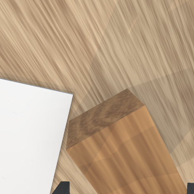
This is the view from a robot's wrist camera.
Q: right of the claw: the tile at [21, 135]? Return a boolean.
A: False
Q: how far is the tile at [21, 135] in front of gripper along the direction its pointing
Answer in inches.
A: Roughly 0.6 inches.
